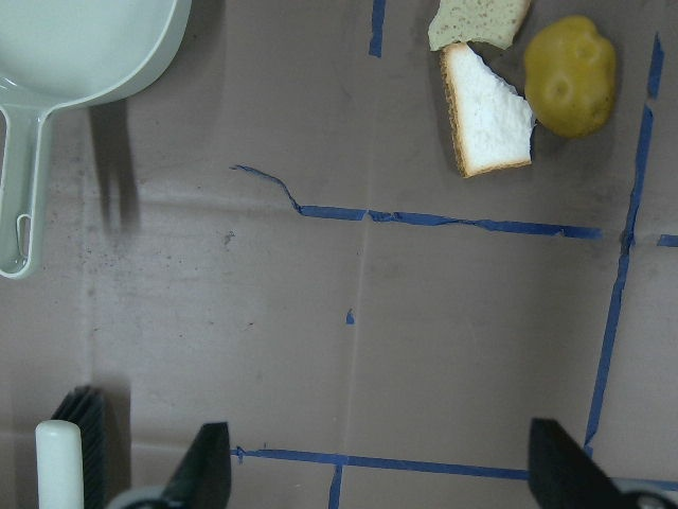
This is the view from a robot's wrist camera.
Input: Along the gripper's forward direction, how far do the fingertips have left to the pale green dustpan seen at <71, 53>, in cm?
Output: approx. 28.4 centimetres
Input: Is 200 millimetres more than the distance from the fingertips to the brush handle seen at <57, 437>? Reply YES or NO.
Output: NO
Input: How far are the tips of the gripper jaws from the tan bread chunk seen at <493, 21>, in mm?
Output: approx. 362 millimetres
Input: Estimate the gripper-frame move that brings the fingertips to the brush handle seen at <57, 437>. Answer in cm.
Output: 25.5 centimetres to the left / 12.7 centimetres down / 24.6 centimetres forward
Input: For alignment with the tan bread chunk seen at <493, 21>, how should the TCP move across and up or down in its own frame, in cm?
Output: 11.1 centimetres to the right / 21.9 centimetres up
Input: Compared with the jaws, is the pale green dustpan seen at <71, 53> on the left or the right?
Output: left
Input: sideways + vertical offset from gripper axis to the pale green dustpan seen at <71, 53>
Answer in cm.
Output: 24.5 centimetres to the left / 20.0 centimetres up
